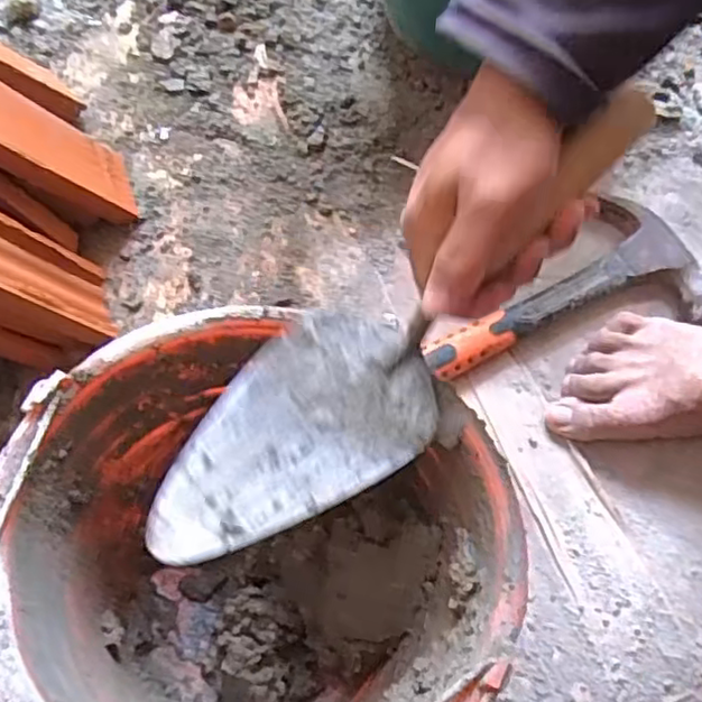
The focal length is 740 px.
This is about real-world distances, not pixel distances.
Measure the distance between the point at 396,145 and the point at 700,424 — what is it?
0.310 metres

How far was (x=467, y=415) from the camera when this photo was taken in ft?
1.219

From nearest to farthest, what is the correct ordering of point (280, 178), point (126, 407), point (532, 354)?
point (126, 407) → point (532, 354) → point (280, 178)

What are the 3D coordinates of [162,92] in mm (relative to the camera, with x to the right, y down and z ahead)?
(-159, -218, 620)

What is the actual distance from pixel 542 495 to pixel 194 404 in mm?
243

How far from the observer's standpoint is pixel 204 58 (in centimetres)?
62.6

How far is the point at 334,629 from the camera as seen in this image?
0.413 metres

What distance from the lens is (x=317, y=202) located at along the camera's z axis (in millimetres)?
582

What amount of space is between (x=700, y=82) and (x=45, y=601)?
0.612m

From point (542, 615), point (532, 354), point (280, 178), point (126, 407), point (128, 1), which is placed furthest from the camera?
point (128, 1)

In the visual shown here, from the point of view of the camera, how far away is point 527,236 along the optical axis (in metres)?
0.354

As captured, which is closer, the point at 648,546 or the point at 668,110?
the point at 648,546

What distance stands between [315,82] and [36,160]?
9.64 inches

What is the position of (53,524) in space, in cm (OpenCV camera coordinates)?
(-14.8, 8.6, 36.5)

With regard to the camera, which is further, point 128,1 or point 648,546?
point 128,1

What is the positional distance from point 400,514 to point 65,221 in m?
0.331

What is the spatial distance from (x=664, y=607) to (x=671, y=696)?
2.09 inches

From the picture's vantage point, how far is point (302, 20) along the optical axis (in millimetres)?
641

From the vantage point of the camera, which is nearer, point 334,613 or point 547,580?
point 334,613

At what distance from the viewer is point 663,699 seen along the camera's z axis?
0.459 m

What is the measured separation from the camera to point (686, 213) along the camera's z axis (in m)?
0.576

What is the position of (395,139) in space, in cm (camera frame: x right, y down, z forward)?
(3.6, -17.2, 59.8)

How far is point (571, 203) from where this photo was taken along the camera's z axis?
0.351 metres
